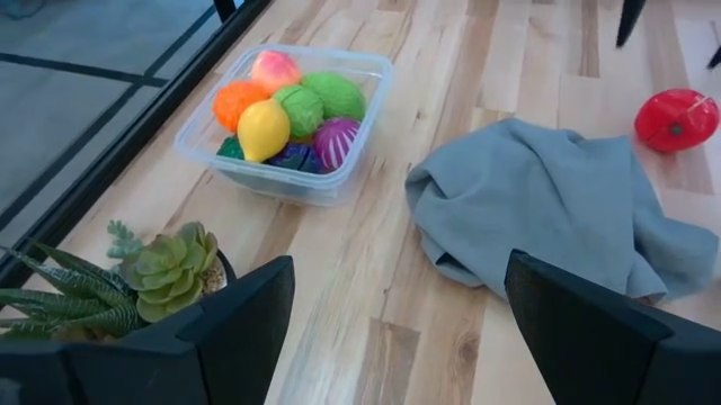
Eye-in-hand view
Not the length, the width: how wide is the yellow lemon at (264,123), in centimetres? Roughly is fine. 4 centimetres
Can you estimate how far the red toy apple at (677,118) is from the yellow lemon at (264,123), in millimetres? 363 millimetres
